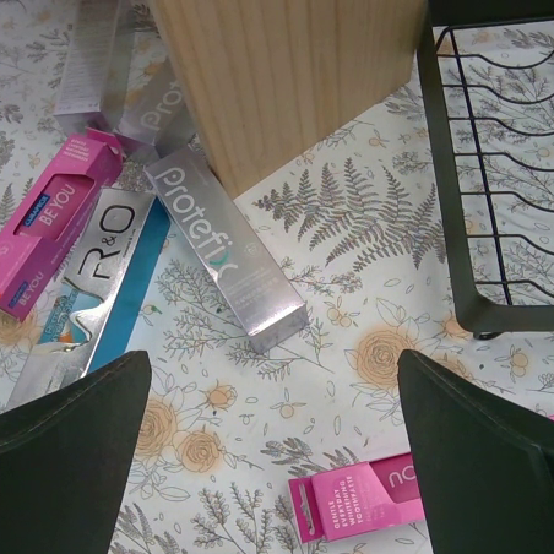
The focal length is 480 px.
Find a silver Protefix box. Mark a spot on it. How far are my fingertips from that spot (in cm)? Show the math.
Where the fingertips would meet: pixel (271, 361), depth ≈ 14.9 cm
Silver Protefix box: pixel (246, 275), depth ≈ 32.7 cm
Ahead = object depth - fingertip depth = 32.7 - 14.9 = 17.8 cm
Right of the fingertips ≈ -1.8 cm
Down from the fingertips ≈ -3.6 cm
Straight-line distance = √(ahead² + right² + down²) = √(17.8² + (-1.8)² + (-3.6)²) = 18.2 cm
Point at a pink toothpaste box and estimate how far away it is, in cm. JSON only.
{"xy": [32, 245], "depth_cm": 36.6}
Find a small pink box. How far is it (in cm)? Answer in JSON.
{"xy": [347, 501], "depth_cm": 26.9}
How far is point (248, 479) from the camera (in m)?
0.312
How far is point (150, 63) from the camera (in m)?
0.476
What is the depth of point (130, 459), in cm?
13.1
